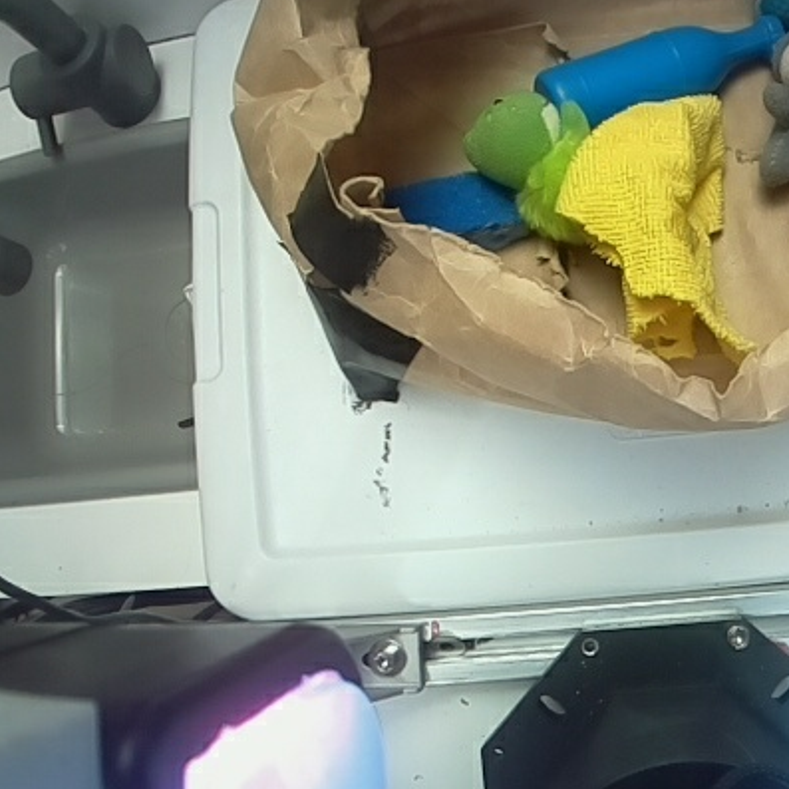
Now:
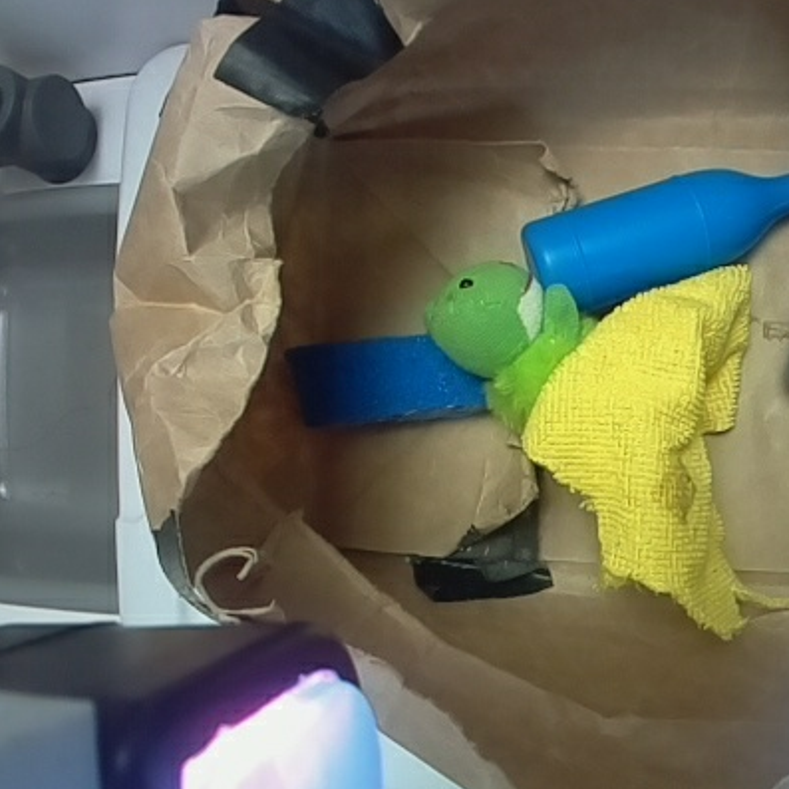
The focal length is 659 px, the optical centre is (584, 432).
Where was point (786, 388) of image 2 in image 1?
[761, 196]
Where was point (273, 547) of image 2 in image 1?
[366, 276]
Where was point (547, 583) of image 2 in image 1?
hidden
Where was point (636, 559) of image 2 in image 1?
[659, 278]
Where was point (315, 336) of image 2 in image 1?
hidden
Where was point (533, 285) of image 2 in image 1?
[550, 105]
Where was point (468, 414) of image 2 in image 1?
[502, 236]
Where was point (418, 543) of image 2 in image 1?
hidden
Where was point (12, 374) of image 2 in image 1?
[71, 322]
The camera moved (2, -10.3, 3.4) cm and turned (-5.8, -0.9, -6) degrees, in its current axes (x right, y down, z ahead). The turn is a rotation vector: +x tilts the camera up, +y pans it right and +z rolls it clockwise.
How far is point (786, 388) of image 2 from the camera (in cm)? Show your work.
Same point in image 1: (761, 196)
Lens distortion: small
Without the rotation = (761, 196) rotated by (5.8, 0.9, 6) degrees = (808, 138)
Parallax in y = 138 - 388 = -250 px
Pixels from centre = 138 - 432 = -294 px
Depth = (focal length · move down - pixels from centre · move ahead) / parallax = (659 · (-10.3) - (-294) · 3.4) / (-250) = (-6787.7 - (-999.6)) / (-250) = -5788.1 / (-250) = 23.2 cm
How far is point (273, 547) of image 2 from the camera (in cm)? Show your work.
Same point in image 1: (366, 276)
Lens distortion: small
Without the rotation = (366, 276) rotated by (5.8, 0.9, 6) degrees = (392, 182)
Parallax in y = 182 - 547 = -365 px
Pixels from centre = 182 - 432 = -250 px
Depth = (focal length · move down - pixels from centre · move ahead) / parallax = (659 · (-10.3) - (-250) · 3.4) / (-365) = (-6787.7 - (-850)) / (-365) = -5937.7 / (-365) = 16.3 cm
